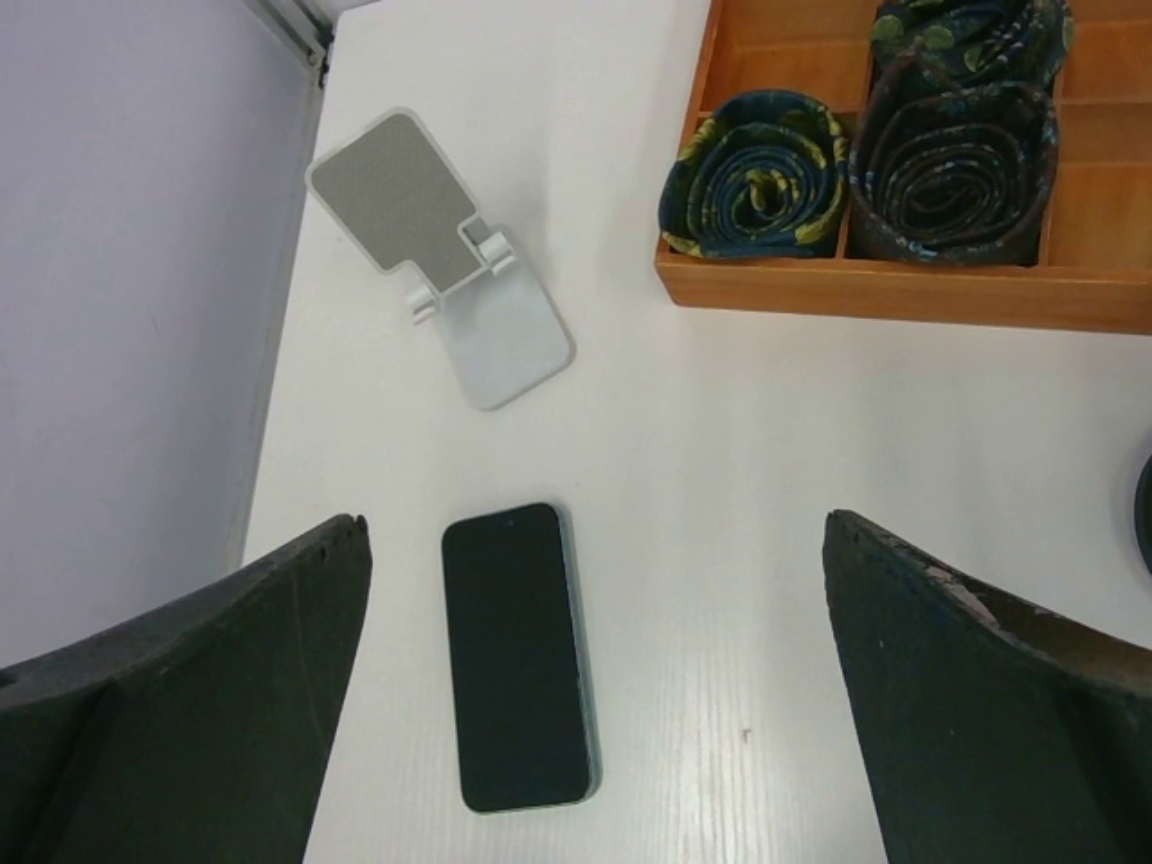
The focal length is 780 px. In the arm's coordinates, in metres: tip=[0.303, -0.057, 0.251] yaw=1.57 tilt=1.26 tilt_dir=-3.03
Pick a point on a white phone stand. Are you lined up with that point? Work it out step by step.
White phone stand: pixel (441, 254)
Spot straight below the gripper: (762, 645)
Error right in the picture ≈ -0.147 m
Error up in the picture ≈ 0.203 m
Picture right, in the arm's axes = (cos(yaw), sin(yaw)) = (cos(1.57), sin(1.57)) = (0.001, 1.000)
Picture up, in the arm's axes = (-sin(yaw), cos(yaw)) = (-1.000, 0.001)
Move = error right * picture right + error up * picture up = -0.147 * (0.001, 1.000) + 0.203 * (-1.000, 0.001) = (-0.203, -0.147) m
Goal = tip + move = (0.303, -0.057) + (-0.203, -0.147) = (0.100, -0.204) m
Length of the move = sqrt((-0.203)^2 + (-0.147)^2) = 0.251 m
Lined up (within 0.02 m)? 0.251 >= 0.02, so no
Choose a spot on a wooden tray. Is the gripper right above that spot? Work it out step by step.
Wooden tray: pixel (999, 299)
Spot straight below the gripper: (762, 645)
Error right in the picture ≈ 0.121 m
Error up in the picture ≈ 0.142 m
Picture right, in the arm's axes = (cos(yaw), sin(yaw)) = (cos(1.57), sin(1.57)) = (0.001, 1.000)
Picture up, in the arm's axes = (-sin(yaw), cos(yaw)) = (-1.000, 0.001)
Move = error right * picture right + error up * picture up = 0.121 * (0.001, 1.000) + 0.142 * (-1.000, 0.001) = (-0.142, 0.121) m
Goal = tip + move = (0.303, -0.057) + (-0.142, 0.121) = (0.161, 0.064) m
Length of the move = sqrt((-0.142)^2 + 0.121^2) = 0.187 m
Lined up (within 0.02 m)? 0.187 >= 0.02, so no
